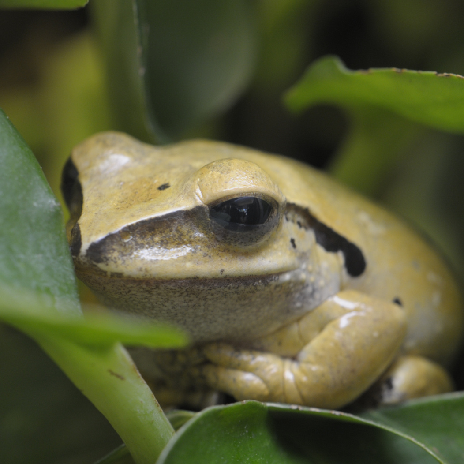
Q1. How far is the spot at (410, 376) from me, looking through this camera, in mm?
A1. 81 millimetres.

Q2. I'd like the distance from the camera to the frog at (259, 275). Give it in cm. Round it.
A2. 7 centimetres.

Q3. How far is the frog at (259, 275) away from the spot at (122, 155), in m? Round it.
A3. 0.02 metres.

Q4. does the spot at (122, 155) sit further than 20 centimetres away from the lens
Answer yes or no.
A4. No.

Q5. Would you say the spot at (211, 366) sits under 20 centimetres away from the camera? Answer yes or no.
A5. Yes.

